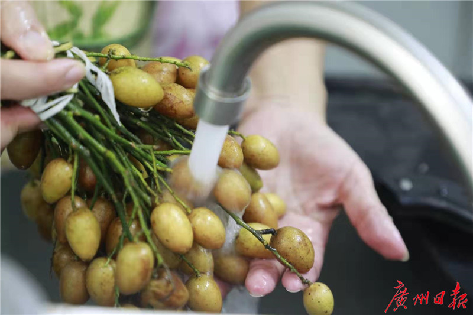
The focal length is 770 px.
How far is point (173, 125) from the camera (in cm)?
44.7
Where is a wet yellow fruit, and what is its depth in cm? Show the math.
Location: (135, 87)
Edge pixels: (110, 74), (161, 99)
Apparent size = sqrt((161 - 110)**2 + (99 - 74)**2) = 57 px
Actual size ~ 3.1 cm
Depth = focal length * actual size / apparent size = 770 * 3.1 / 57 = 41.9 cm
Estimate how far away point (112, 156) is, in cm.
41.0
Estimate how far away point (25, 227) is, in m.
0.491
